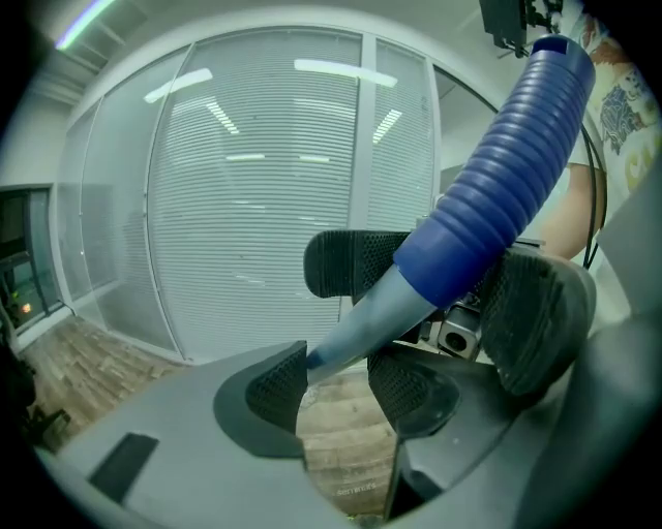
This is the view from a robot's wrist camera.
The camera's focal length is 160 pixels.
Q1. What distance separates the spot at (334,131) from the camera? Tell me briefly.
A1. Along the camera's viewing axis, the spot at (334,131) is 26.1 in out.

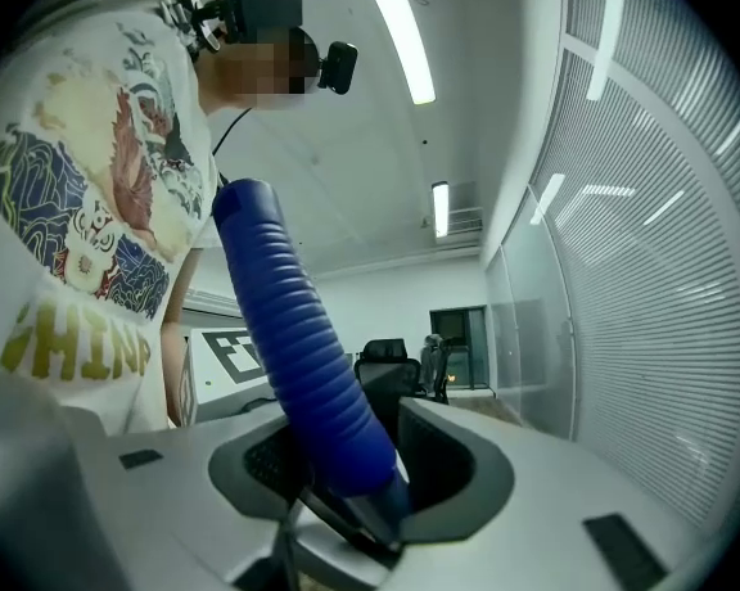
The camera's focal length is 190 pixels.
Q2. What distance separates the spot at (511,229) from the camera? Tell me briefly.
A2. Along the camera's viewing axis, the spot at (511,229) is 82.1 in out.

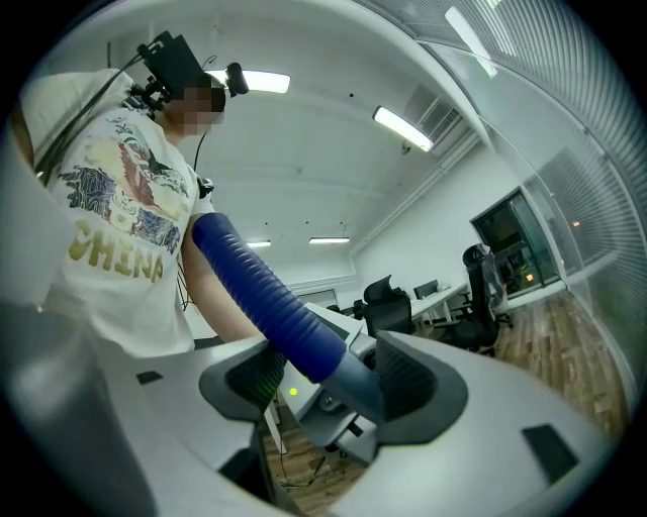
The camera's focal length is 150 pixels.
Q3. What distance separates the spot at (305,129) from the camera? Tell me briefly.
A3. Along the camera's viewing axis, the spot at (305,129) is 83.6 in out.

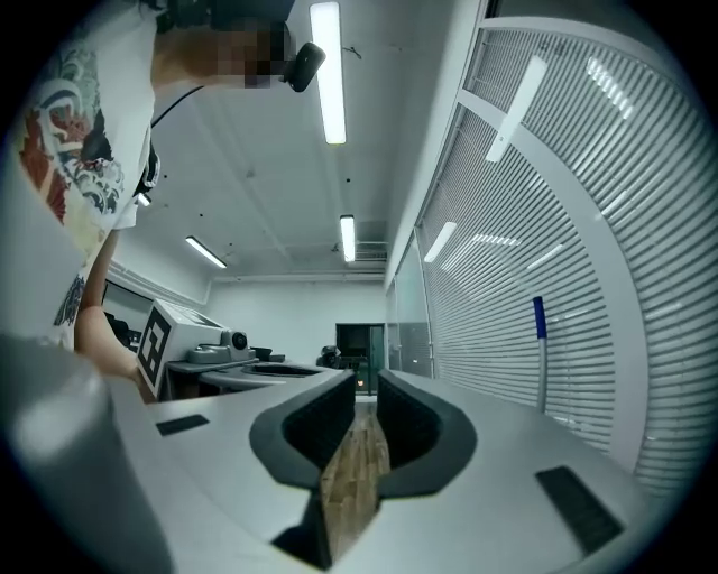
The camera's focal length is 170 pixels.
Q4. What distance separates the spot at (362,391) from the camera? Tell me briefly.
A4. Along the camera's viewing axis, the spot at (362,391) is 157.3 in out.

